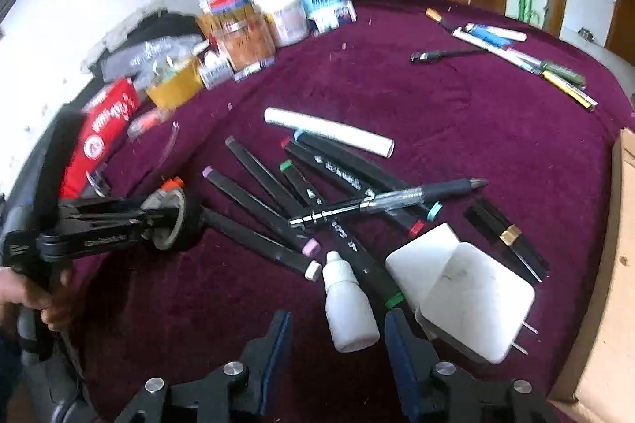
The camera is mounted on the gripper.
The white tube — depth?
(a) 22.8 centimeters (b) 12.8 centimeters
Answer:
(a) 22.8 centimeters
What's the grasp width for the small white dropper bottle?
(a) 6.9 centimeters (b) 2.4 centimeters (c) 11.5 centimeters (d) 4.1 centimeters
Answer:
(b) 2.4 centimeters
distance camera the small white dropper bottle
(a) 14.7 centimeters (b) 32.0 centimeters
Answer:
(a) 14.7 centimeters
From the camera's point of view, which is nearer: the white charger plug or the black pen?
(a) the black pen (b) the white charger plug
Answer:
(b) the white charger plug
